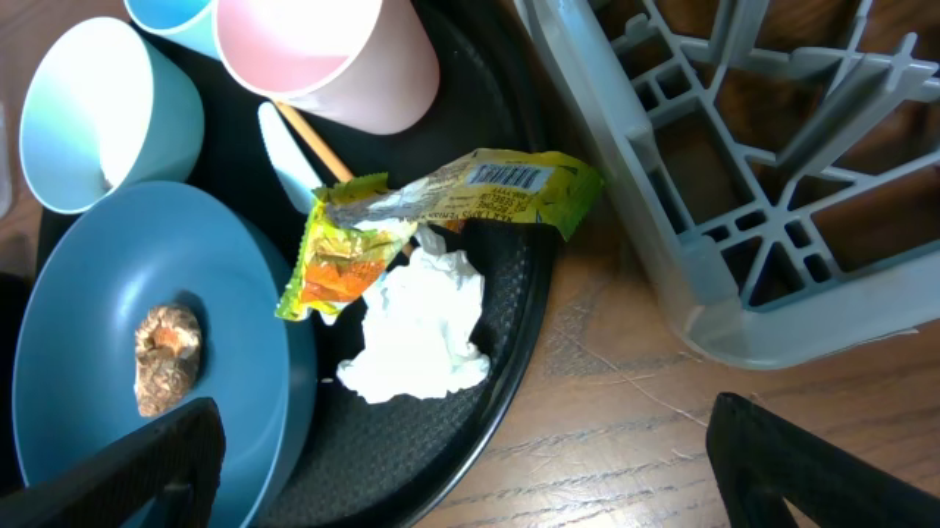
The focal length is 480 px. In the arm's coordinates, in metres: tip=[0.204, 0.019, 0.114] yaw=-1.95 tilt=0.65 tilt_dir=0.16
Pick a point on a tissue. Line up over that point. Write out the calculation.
Tissue: at (422, 361)
Spot straight below the gripper: (570, 373)
Offset right in the image ≈ -0.062 m
Offset up in the image ≈ 0.004 m
Image right, in the arm's axes = (cos(yaw), sin(yaw)) = (cos(-1.95), sin(-1.95)) = (-0.370, -0.929)
Image up, in the arm's axes = (-sin(yaw), cos(yaw)) = (0.929, -0.370)
Move = offset right × image right + offset up × image up = -0.062 × (-0.370, -0.929) + 0.004 × (0.929, -0.370) = (0.027, 0.056) m
New position = tip + move = (0.204, 0.019) + (0.027, 0.056) = (0.231, 0.075) m
Distance to move = √(0.027² + 0.056²) = 0.062 m
Lined up already (within 0.02 m)? 0.062 ≥ 0.02, so no
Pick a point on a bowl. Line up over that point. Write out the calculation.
Bowl: at (157, 248)
Spot straight below the gripper: (570, 373)
Offset right in the image ≈ -0.243 m
Offset up in the image ≈ 0.065 m
Image right, in the arm's axes = (cos(yaw), sin(yaw)) = (cos(-1.95), sin(-1.95)) = (-0.370, -0.929)
Image up, in the arm's axes = (-sin(yaw), cos(yaw)) = (0.929, -0.370)
Move = offset right × image right + offset up × image up = -0.243 × (-0.370, -0.929) + 0.065 × (0.929, -0.370) = (0.150, 0.202) m
New position = tip + move = (0.204, 0.019) + (0.150, 0.202) = (0.354, 0.221) m
Distance to move = √(0.150² + 0.202²) = 0.252 m
Lined up already (within 0.02 m)? 0.252 ≥ 0.02, so no
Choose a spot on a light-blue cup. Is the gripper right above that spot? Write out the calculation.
Light-blue cup: at (112, 123)
Spot straight below the gripper: (570, 373)
Offset right in the image ≈ -0.305 m
Offset up in the image ≈ 0.155 m
Image right, in the arm's axes = (cos(yaw), sin(yaw)) = (cos(-1.95), sin(-1.95)) = (-0.370, -0.929)
Image up, in the arm's axes = (-sin(yaw), cos(yaw)) = (0.929, -0.370)
Move = offset right × image right + offset up × image up = -0.305 × (-0.370, -0.929) + 0.155 × (0.929, -0.370) = (0.257, 0.226) m
New position = tip + move = (0.204, 0.019) + (0.257, 0.226) = (0.461, 0.245) m
Distance to move = √(0.257² + 0.226²) = 0.342 m
Lined up (within 0.02 m)? 0.342 ≥ 0.02, so no
